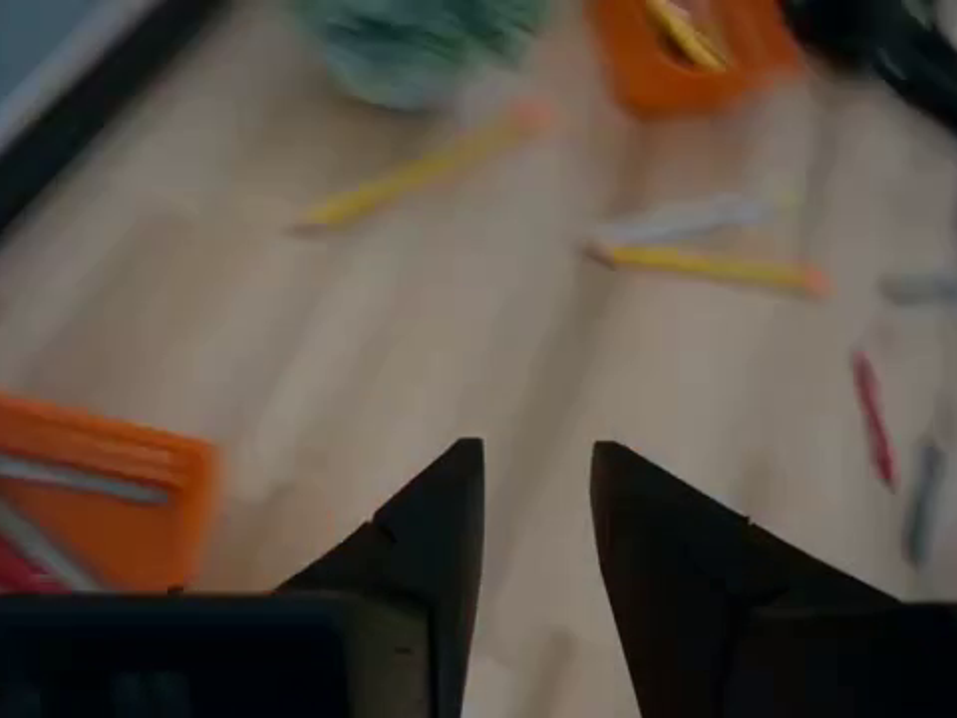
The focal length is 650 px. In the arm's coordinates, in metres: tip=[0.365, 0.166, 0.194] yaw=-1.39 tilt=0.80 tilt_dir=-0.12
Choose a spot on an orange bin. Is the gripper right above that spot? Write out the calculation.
Orange bin: pixel (660, 86)
Going straight down, the gripper lands at: (384, 580)
Error right in the image ≈ 0.153 m
Error up in the image ≈ 0.302 m
Image right, in the arm's axes = (cos(yaw), sin(yaw)) = (cos(-1.39), sin(-1.39)) = (0.180, -0.984)
Image up, in the arm's axes = (-sin(yaw), cos(yaw)) = (0.984, 0.180)
Move = error right × image right + error up × image up = 0.153 × (0.180, -0.984) + 0.302 × (0.984, 0.180) = (0.325, -0.096) m
Goal = tip + move = (0.365, 0.166) + (0.325, -0.096) = (0.690, 0.070) m
Distance to move = √(0.325² + (-0.096)²) = 0.339 m
Lined up (within 0.02 m)? 0.339 ≥ 0.02, so no
